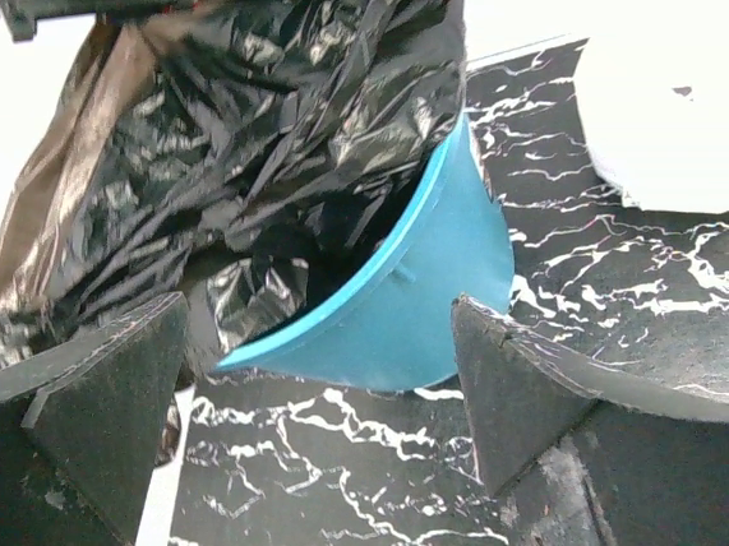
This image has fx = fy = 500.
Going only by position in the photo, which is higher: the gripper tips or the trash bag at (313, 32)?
The trash bag at (313, 32).
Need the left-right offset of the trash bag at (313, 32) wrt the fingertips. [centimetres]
0.4 centimeters left.
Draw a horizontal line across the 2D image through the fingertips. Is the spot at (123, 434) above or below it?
Below.
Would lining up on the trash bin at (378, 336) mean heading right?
Yes.
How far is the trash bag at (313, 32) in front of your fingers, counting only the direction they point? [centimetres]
16.4 centimeters.
